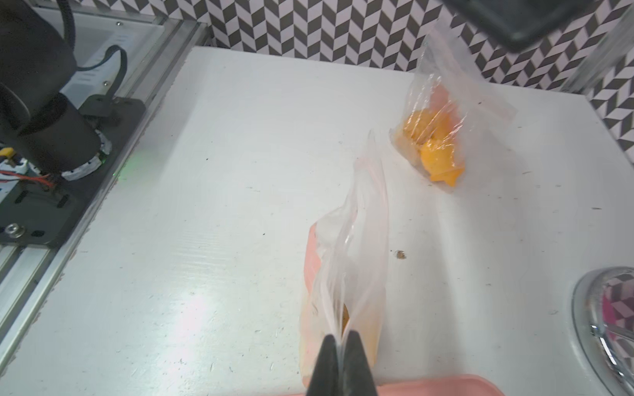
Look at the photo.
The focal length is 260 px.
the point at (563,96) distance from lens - 53.1cm.
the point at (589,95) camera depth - 50.8cm.
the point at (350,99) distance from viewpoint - 43.2cm.
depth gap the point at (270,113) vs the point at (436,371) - 16.7cm.
